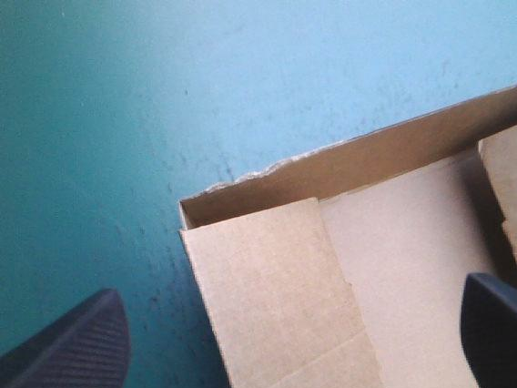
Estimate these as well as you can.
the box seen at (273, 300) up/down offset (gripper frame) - down by 6.5 centimeters
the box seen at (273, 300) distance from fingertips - 12.2 centimeters
